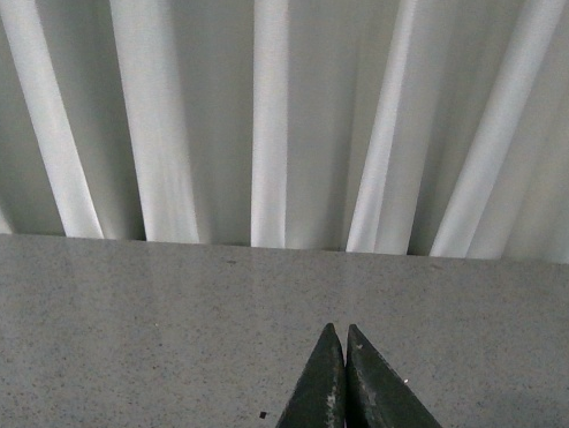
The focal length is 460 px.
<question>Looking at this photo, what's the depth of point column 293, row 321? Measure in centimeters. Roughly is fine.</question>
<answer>51 cm</answer>
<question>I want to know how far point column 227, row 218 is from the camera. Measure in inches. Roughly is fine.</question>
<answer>26 in</answer>
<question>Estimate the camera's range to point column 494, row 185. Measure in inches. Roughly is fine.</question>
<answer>23 in</answer>
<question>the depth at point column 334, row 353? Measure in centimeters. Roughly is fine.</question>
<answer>9 cm</answer>
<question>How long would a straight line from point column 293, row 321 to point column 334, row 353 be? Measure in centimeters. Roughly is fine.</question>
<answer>44 cm</answer>
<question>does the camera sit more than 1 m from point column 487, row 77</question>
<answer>No</answer>
